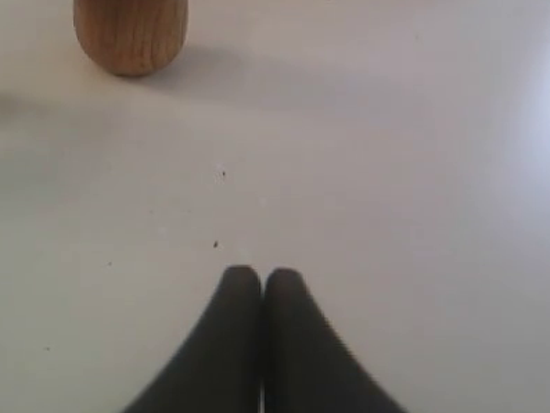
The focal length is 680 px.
(1) Depth order question: does the spot at pixel column 75, row 108 come after the spot at pixel column 63, row 261 going away from the camera? Reply YES or NO.
Solution: YES
(2) Given the spot at pixel column 234, row 262 and the spot at pixel column 222, row 345, return the one farther from the camera.
Solution: spot at pixel column 234, row 262
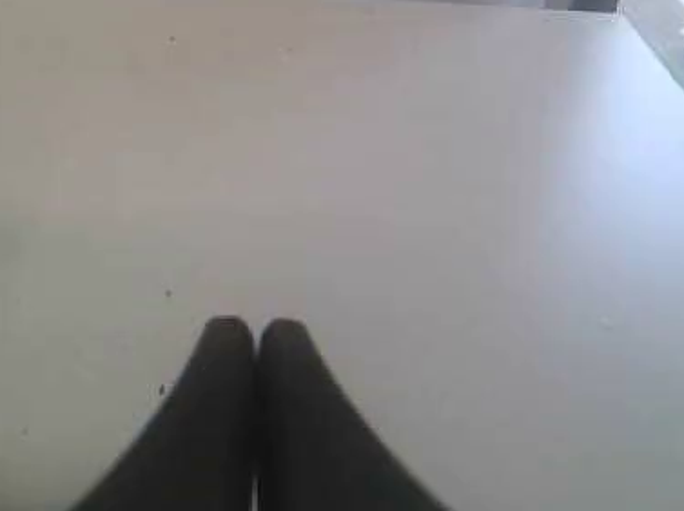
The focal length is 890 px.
(3) Depth order question: does the spot at pixel column 583, row 337 come after the spot at pixel column 561, row 17 going away from the camera? Reply YES or NO.
Solution: NO
(4) Given the spot at pixel column 421, row 9 and the spot at pixel column 158, row 167, return the one farther from the camera.
Solution: spot at pixel column 421, row 9
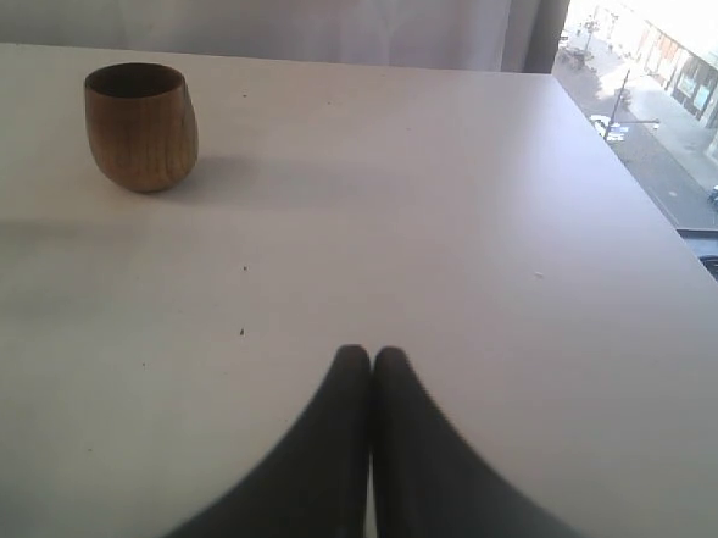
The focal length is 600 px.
(5) Depth order question: does the spot at pixel column 629, row 303 come after the spot at pixel column 301, row 34 going away from the camera? Reply YES or NO.
Solution: NO
(6) Given the spot at pixel column 352, row 393 and the spot at pixel column 419, row 265, return the one farther from the camera.
Solution: spot at pixel column 419, row 265
